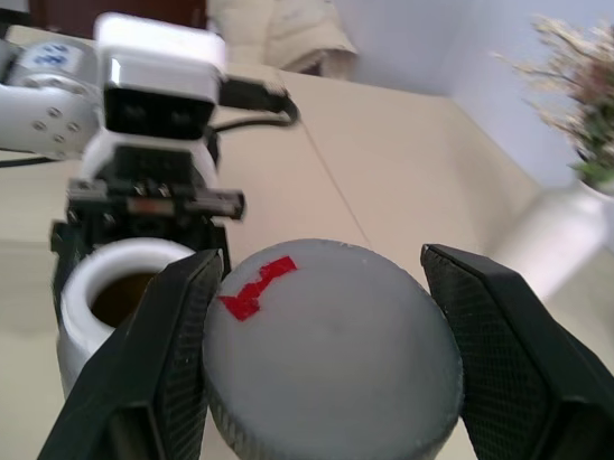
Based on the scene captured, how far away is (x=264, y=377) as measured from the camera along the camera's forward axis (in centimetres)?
7.5

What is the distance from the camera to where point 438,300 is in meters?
0.098

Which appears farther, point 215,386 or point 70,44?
point 70,44

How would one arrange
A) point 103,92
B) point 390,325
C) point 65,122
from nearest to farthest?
point 390,325 < point 103,92 < point 65,122

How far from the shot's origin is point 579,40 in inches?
13.55

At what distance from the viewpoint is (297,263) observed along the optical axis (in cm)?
9.4

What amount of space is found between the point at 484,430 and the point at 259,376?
0.040m

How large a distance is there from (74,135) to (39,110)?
0.071 feet

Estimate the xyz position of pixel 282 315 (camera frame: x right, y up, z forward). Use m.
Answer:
(-0.005, -0.016, 0.084)

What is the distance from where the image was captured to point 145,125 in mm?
180

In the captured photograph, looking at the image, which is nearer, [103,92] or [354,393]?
[354,393]

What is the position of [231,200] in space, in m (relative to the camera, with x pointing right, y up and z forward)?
(-0.037, 0.014, 0.213)

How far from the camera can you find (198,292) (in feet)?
0.274

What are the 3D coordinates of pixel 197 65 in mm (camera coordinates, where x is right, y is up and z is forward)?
(-41, 62, 164)

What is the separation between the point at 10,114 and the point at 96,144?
7.0 centimetres

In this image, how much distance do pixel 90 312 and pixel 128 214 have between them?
67mm

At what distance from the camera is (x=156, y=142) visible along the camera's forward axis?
0.636 feet

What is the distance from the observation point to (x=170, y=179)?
0.641 ft

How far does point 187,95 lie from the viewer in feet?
0.533

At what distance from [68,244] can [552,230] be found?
0.458 m

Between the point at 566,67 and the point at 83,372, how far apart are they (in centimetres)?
42.0

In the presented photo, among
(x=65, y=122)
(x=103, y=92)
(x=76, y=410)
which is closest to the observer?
(x=76, y=410)

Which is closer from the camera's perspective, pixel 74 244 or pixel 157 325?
pixel 157 325
